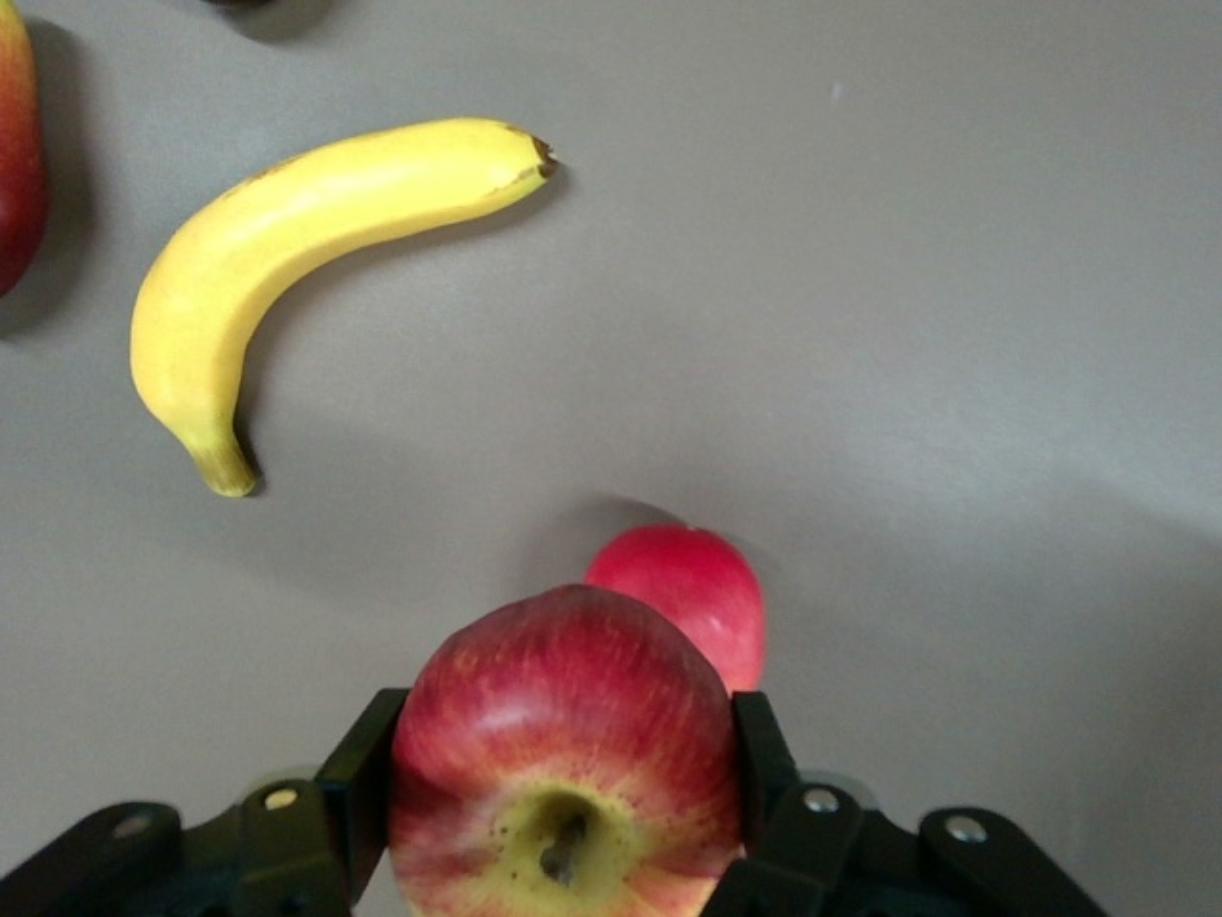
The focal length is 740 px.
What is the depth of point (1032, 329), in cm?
31.6
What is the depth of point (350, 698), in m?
0.330
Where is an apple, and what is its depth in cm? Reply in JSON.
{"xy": [566, 753], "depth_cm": 12.5}
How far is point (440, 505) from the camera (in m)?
0.318
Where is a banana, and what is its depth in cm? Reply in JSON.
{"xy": [396, 182], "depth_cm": 26.5}
